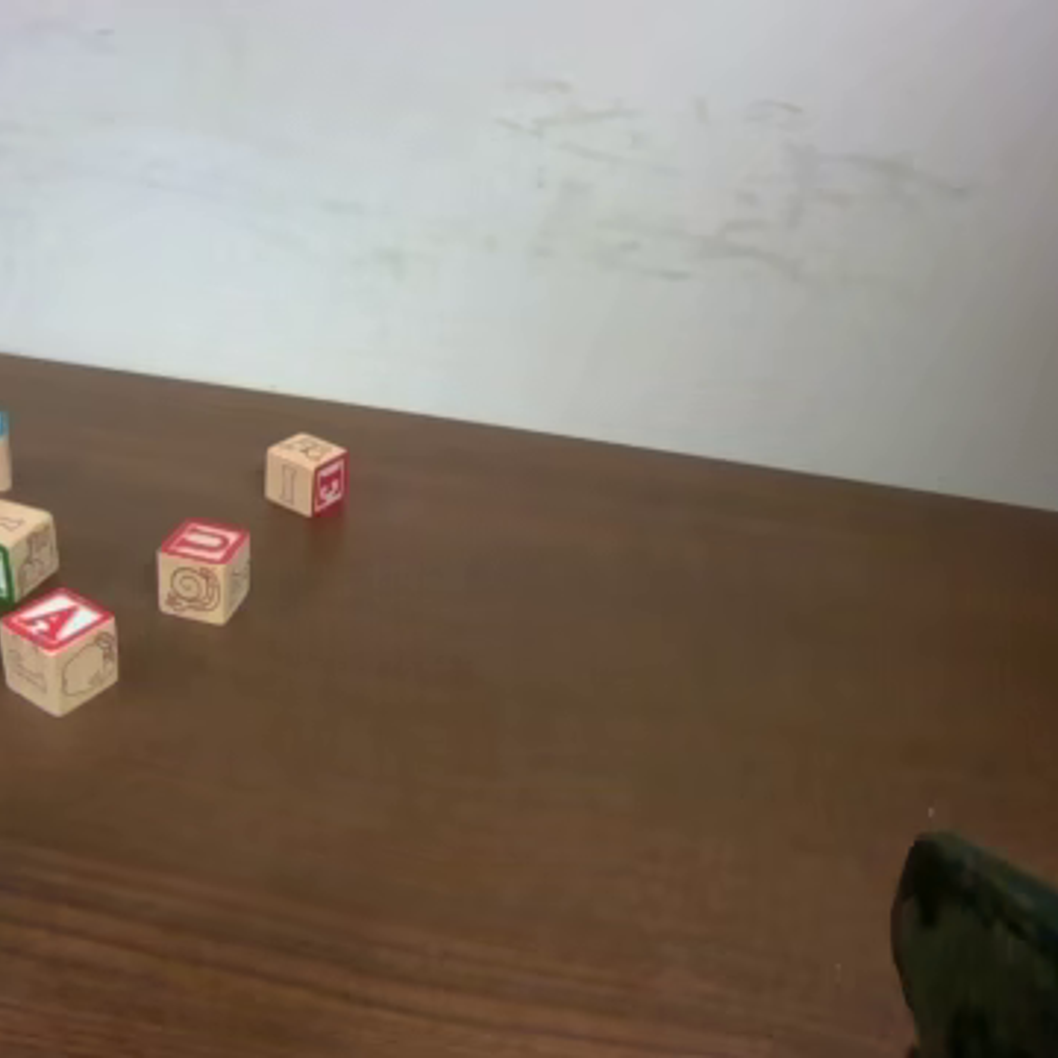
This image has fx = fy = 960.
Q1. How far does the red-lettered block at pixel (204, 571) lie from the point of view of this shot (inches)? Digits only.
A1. 15.6

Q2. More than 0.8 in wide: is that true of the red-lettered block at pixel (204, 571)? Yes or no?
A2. Yes

